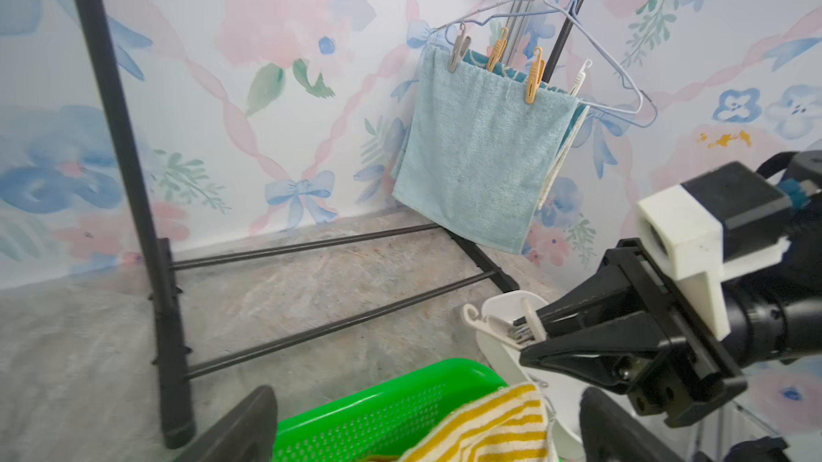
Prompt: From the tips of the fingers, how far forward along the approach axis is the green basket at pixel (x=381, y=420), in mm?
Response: about 145 millimetres

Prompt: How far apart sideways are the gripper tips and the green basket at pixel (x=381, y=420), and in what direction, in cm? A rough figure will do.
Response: 6 centimetres to the left

